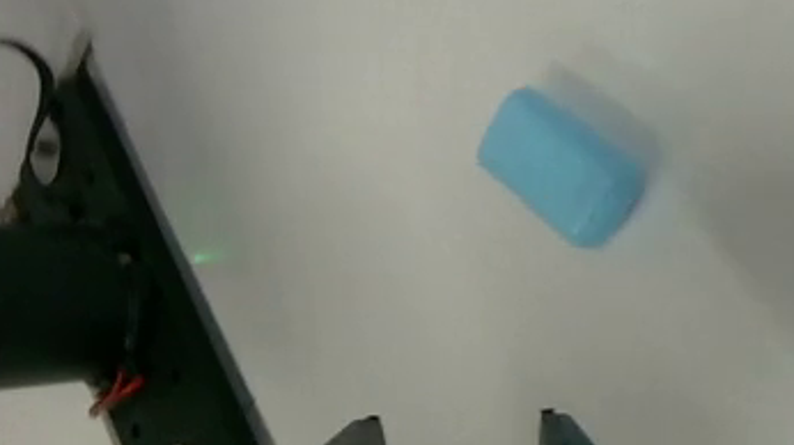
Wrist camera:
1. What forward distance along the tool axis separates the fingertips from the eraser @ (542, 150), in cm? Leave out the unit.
9.1
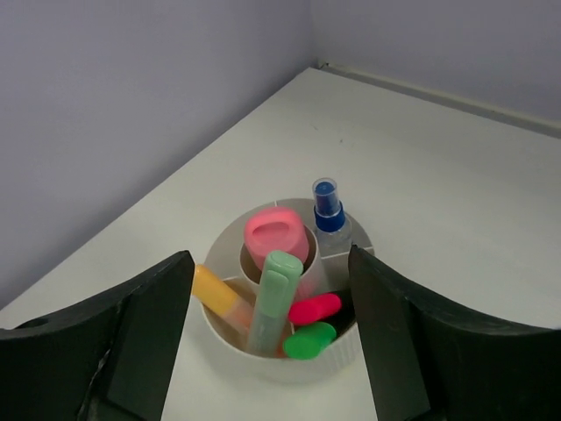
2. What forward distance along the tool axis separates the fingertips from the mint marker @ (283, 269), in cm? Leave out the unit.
2.2
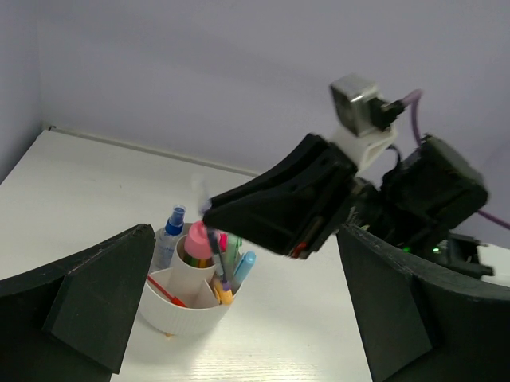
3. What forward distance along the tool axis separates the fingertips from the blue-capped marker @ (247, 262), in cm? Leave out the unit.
10.4
